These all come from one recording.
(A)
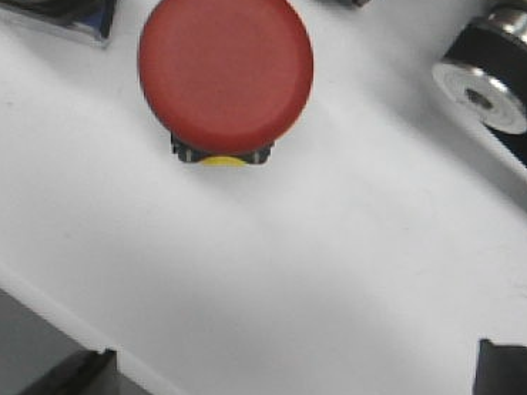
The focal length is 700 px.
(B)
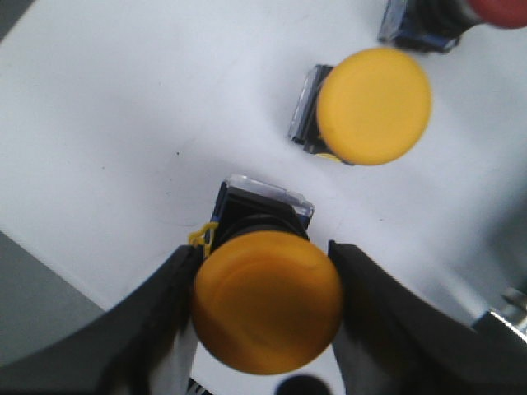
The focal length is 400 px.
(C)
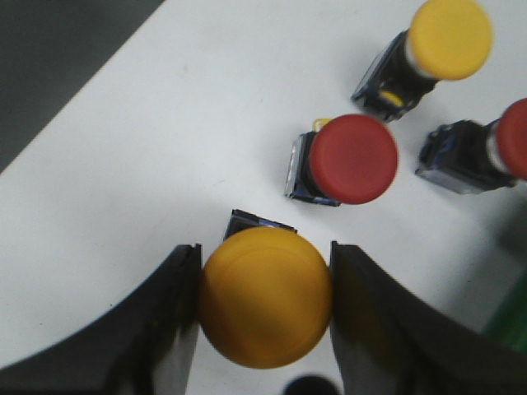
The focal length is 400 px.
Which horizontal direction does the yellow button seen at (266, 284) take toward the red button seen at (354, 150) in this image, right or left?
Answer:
right
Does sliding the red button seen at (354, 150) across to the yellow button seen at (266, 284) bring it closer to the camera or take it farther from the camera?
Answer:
closer
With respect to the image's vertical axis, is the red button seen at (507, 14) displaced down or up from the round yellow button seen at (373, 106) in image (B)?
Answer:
up
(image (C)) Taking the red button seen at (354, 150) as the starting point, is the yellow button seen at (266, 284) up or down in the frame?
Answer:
down
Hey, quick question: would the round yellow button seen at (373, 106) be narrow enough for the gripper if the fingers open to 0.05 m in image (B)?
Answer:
yes
